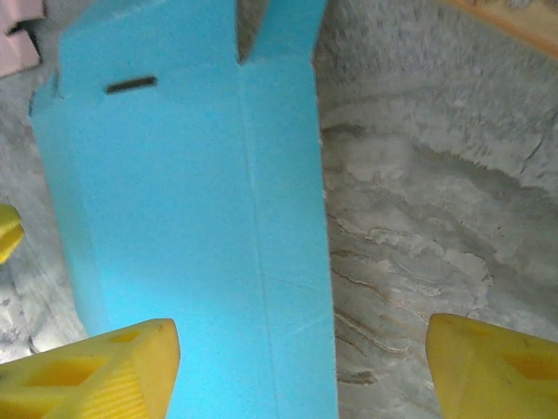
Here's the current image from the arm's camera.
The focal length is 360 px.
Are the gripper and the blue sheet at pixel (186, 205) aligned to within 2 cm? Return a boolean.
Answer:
false
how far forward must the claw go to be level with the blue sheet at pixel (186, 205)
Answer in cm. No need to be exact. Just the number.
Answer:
6
